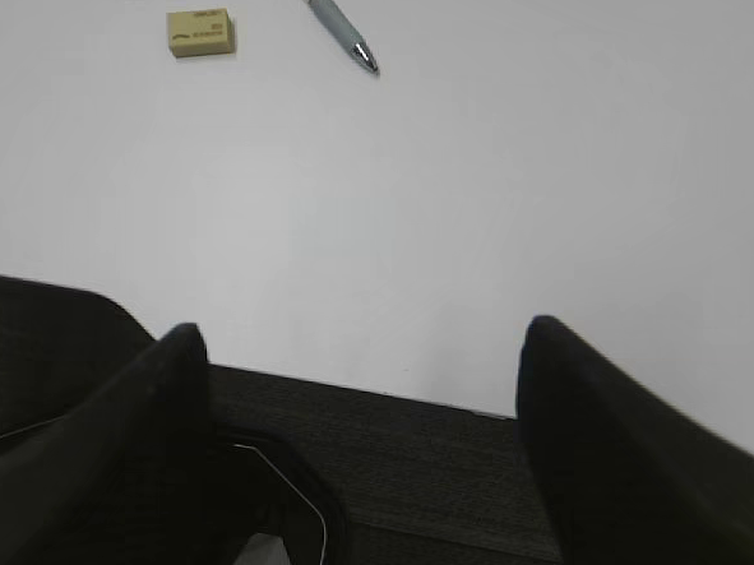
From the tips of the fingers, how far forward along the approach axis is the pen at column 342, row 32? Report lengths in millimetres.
251 millimeters
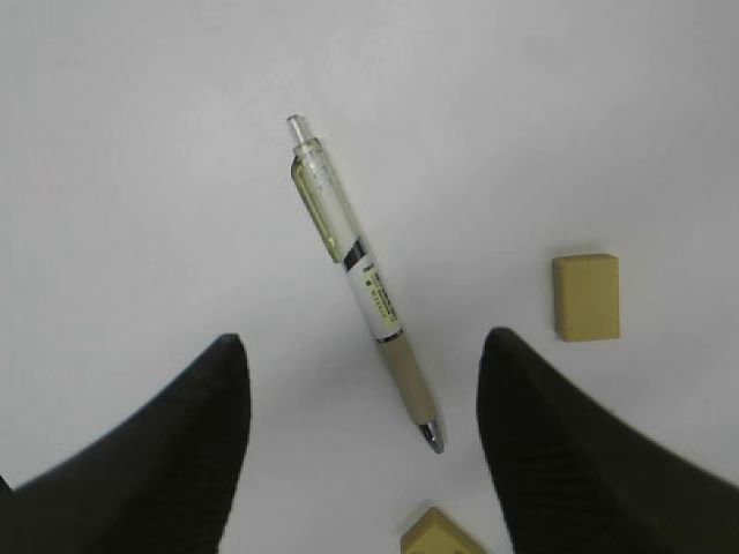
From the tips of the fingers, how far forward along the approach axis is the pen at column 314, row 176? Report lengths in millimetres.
109 millimeters
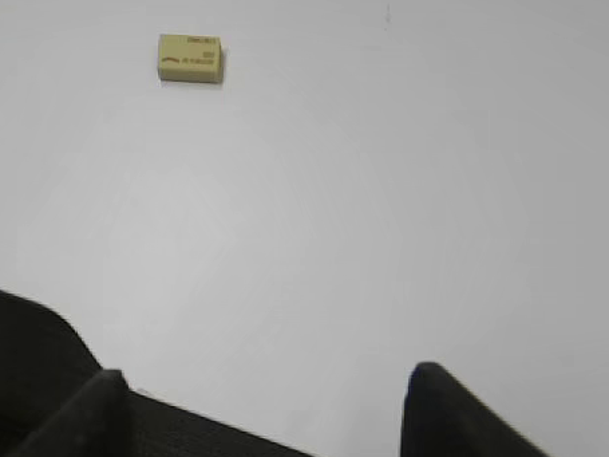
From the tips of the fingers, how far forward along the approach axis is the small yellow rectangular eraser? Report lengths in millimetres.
257 millimeters
